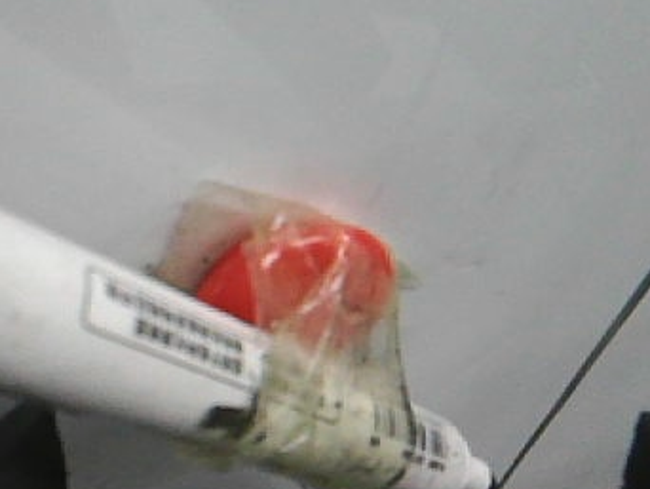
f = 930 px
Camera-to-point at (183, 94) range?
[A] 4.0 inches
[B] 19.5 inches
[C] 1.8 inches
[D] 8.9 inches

A

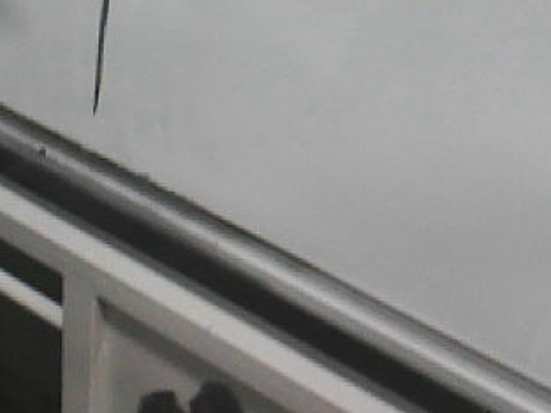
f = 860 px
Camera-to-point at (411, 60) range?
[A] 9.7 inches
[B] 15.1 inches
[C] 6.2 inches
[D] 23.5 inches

A

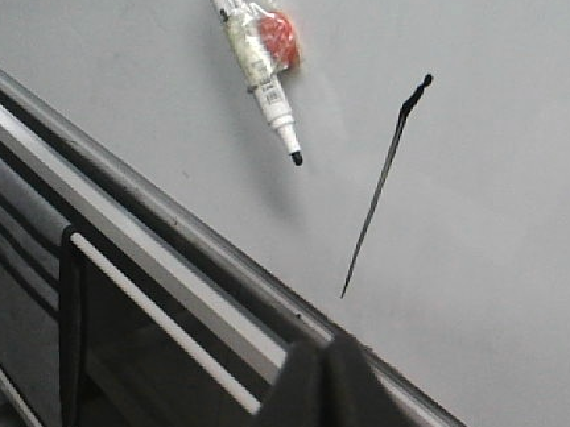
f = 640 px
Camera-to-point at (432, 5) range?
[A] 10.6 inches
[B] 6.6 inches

A

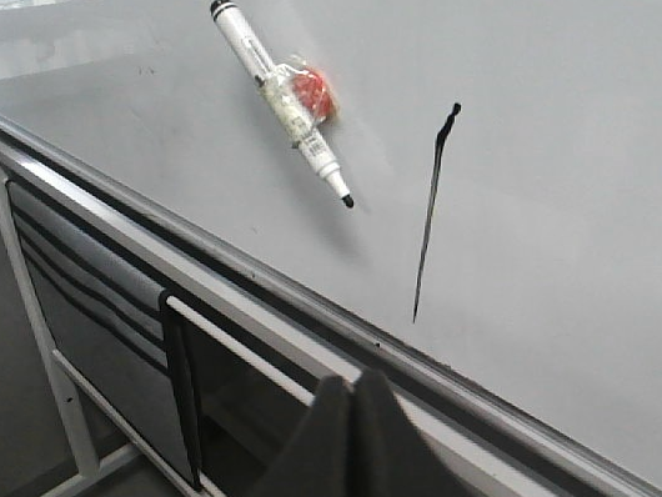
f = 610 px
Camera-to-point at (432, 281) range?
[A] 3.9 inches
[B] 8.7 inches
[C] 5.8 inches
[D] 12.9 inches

D

